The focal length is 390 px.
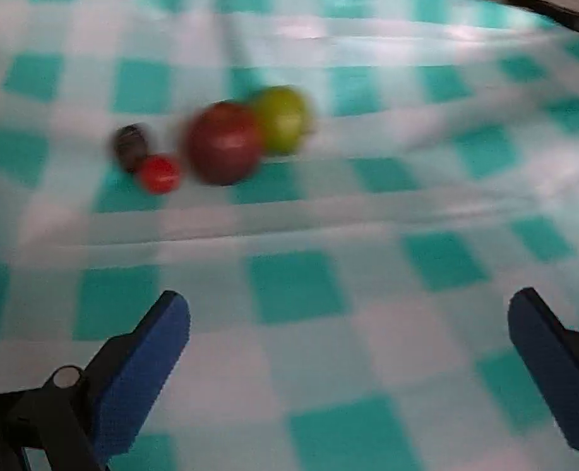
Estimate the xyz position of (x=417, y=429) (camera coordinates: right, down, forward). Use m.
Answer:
(0.061, 0.101, 0.174)

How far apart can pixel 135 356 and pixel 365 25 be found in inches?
15.80

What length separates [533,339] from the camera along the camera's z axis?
0.280 feet

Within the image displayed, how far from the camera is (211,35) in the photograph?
0.345 meters

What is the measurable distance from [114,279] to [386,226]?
0.197 metres

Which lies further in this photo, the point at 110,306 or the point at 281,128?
the point at 281,128

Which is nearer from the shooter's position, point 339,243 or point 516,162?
point 339,243

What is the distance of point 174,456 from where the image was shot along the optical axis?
15.7cm

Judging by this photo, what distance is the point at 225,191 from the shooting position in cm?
30.6

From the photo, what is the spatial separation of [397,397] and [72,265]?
0.702 ft

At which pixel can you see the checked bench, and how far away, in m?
(352, 250), 0.268 m

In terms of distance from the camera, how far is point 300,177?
0.327m

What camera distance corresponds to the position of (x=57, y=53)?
29.2cm

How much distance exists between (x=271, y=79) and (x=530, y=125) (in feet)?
0.870

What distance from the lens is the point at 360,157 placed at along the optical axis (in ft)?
1.180

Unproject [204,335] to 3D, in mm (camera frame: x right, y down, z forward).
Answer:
(-48, 56, 210)

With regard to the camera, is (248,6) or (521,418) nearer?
(521,418)

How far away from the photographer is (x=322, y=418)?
17.9 centimetres
